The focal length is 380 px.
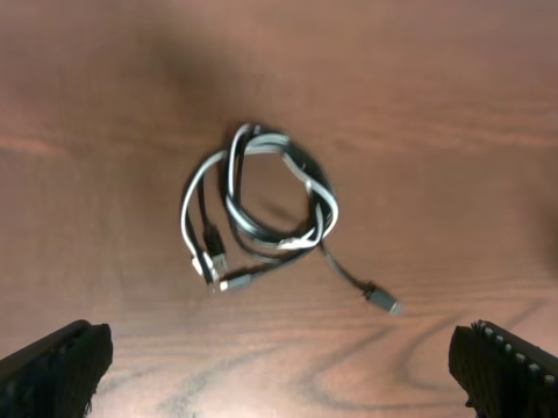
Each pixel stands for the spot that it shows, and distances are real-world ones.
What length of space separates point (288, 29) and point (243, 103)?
3.95 inches

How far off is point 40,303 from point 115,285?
0.183 feet

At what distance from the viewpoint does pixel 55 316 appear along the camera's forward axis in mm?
295

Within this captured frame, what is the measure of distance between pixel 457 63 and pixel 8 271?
50.2 centimetres

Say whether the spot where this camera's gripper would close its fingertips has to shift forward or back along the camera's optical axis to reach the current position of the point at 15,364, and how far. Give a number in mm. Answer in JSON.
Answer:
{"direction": "back", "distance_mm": 25}

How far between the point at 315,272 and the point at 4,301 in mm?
254

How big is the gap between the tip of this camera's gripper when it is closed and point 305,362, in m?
0.27

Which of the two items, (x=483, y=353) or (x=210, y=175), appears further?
(x=210, y=175)

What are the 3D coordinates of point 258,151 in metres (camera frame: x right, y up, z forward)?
(-0.019, 0.055, 0.361)

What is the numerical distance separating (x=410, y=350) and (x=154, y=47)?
0.38 metres

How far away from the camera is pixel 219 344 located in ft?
1.06

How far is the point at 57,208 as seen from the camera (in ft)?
1.01

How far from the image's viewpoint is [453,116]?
0.43 meters

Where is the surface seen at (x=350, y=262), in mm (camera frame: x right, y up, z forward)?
(70, -53, 367)

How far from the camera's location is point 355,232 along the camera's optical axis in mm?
374

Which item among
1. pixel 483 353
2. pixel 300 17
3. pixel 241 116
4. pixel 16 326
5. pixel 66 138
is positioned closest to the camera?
pixel 483 353

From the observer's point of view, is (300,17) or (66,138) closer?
(66,138)

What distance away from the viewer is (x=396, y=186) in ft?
1.30

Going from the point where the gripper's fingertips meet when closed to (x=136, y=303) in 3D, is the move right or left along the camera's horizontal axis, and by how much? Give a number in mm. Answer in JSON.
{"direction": "left", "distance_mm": 118}

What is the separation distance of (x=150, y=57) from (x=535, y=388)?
14.58 inches

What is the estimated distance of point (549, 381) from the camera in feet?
0.22

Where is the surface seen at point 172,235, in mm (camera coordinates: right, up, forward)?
(-92, -23, 329)

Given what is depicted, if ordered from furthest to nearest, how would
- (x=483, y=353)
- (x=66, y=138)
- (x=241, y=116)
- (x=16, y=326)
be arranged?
(x=241, y=116) > (x=66, y=138) > (x=16, y=326) > (x=483, y=353)

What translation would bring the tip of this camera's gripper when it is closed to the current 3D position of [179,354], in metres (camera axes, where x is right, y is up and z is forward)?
(-0.083, -0.087, 0.219)

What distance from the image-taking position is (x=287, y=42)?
390 mm

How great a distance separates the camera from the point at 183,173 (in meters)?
0.34
